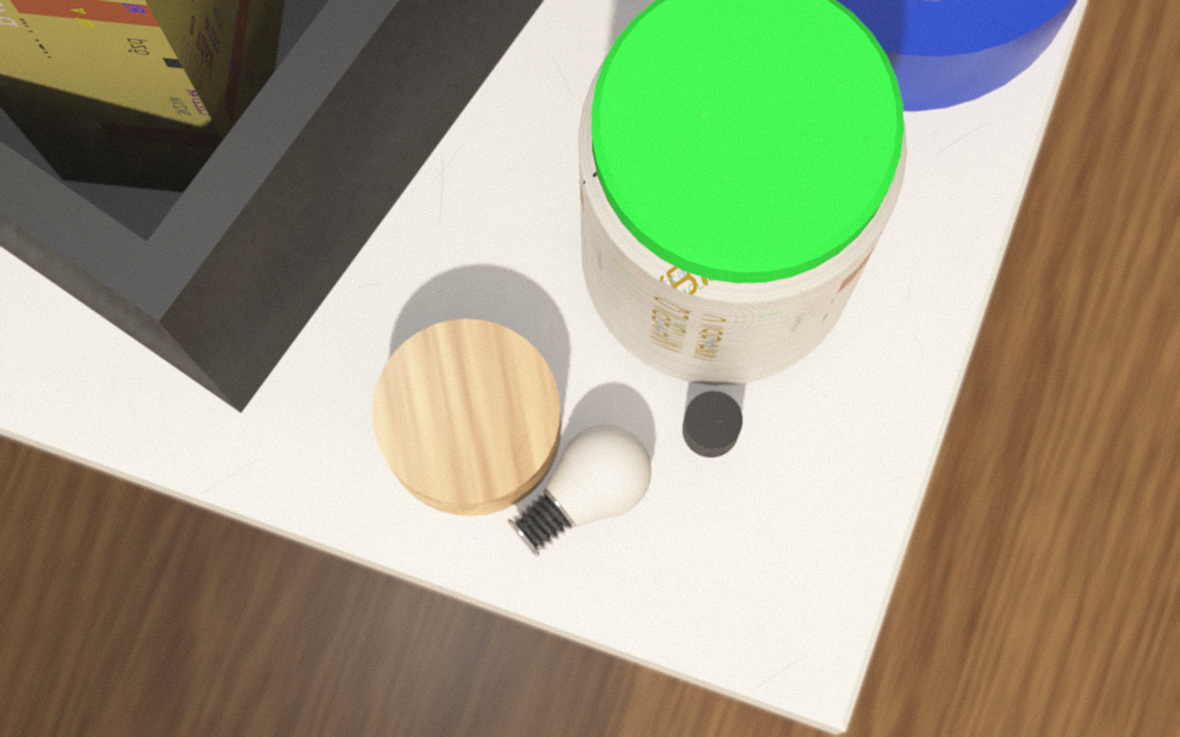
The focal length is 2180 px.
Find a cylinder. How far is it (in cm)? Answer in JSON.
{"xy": [467, 416], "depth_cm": 59.7}
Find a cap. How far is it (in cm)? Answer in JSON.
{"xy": [712, 424], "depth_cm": 60.6}
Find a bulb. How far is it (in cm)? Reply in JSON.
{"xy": [587, 485], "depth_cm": 59.5}
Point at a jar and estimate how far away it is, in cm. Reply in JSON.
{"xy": [736, 181], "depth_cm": 50.3}
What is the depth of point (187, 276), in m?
0.508
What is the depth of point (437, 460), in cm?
59.5
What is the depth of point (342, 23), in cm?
52.0
